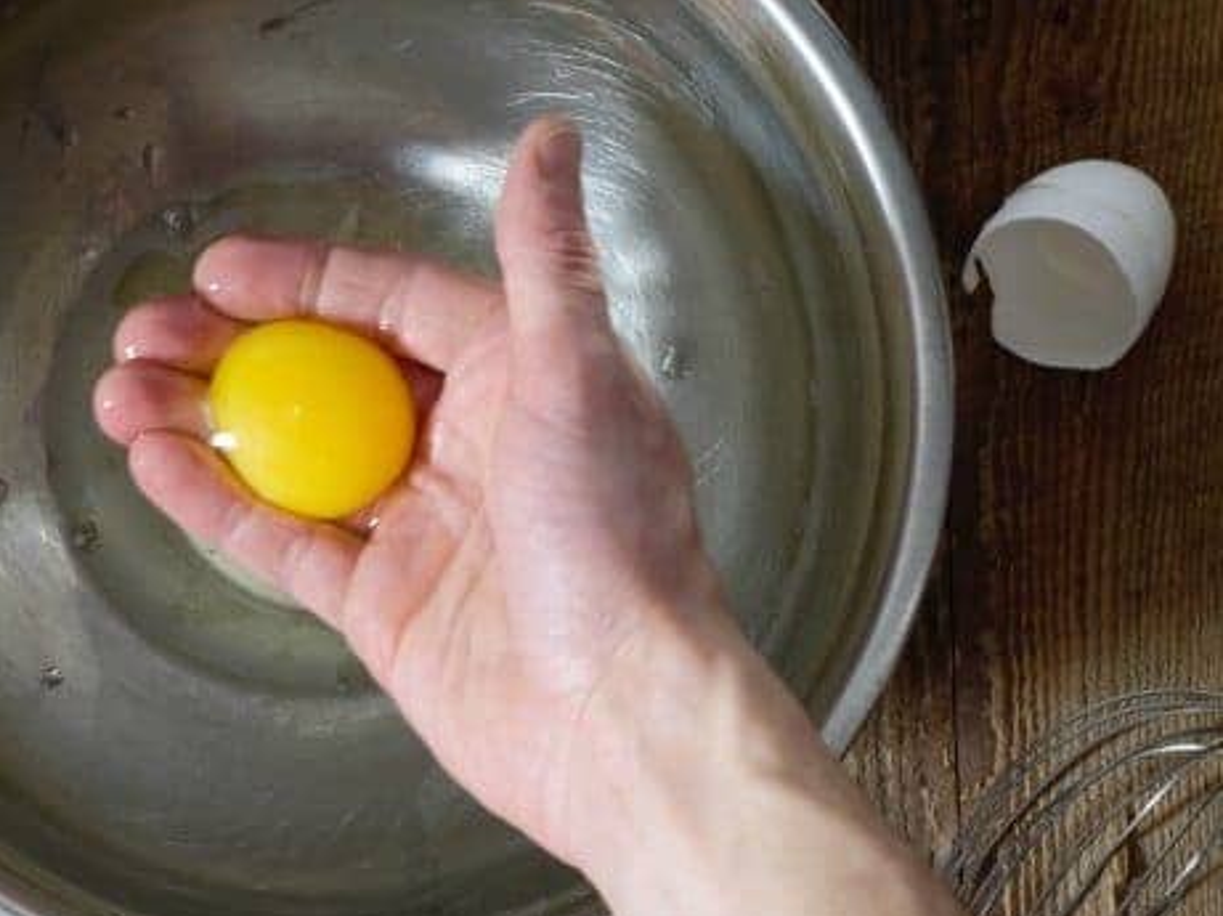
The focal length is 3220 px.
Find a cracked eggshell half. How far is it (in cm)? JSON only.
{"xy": [1075, 264], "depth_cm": 73.1}
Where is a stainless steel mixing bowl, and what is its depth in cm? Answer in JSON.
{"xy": [94, 192], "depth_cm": 75.0}
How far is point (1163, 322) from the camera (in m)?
0.740
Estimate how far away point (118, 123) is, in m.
0.745
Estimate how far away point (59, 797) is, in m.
0.723
